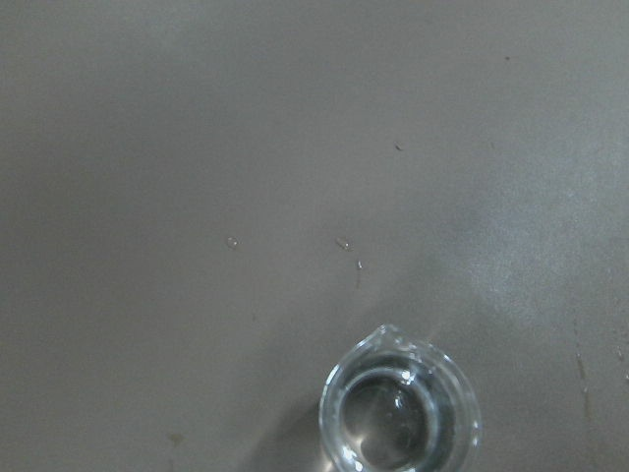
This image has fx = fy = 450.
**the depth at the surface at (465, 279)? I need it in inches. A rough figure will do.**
9 in.

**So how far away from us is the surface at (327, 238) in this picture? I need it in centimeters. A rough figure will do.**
23 cm.

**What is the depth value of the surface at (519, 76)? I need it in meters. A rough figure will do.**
0.27 m.

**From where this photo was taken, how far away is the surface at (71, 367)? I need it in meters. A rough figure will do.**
0.21 m.

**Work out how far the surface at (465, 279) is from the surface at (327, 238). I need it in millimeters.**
70 mm.

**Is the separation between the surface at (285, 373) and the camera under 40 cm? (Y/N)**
Y.

